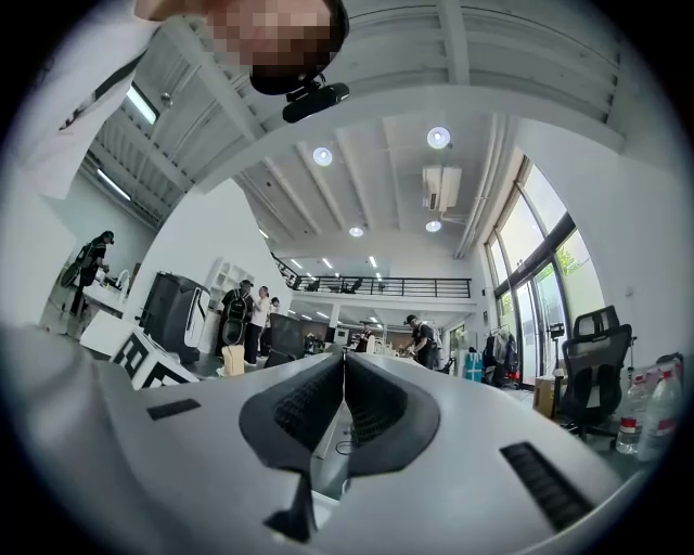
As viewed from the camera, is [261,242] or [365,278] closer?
[261,242]

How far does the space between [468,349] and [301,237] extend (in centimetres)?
860.7

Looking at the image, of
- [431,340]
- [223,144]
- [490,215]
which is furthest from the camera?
[490,215]

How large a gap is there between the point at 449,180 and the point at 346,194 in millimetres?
3634

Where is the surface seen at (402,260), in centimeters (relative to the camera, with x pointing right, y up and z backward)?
(215.7, 55.3, -627.6)

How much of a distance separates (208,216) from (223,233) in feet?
1.606

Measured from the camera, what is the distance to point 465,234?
4.537 meters

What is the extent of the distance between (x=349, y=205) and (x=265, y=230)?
15.417 ft

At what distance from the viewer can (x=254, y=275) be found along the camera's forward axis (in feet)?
12.263

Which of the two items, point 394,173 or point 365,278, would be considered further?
point 365,278

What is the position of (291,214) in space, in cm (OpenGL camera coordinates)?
(-264.1, 281.1, -711.5)

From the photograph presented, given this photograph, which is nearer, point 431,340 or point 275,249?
point 431,340

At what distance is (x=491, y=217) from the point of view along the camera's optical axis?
343.5cm

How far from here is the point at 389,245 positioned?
6.689m

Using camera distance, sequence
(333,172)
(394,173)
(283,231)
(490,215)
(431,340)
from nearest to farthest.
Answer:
(431,340), (490,215), (394,173), (333,172), (283,231)

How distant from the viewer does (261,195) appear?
6.072m

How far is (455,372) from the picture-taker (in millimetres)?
4359

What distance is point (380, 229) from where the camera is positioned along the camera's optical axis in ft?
23.328

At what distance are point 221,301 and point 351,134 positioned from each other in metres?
5.179

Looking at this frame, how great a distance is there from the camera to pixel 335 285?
7273 millimetres

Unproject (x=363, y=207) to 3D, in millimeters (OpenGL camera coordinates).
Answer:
(596, 2571, -5994)

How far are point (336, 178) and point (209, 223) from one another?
169.96 inches

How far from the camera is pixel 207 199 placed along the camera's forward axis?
244.5 centimetres
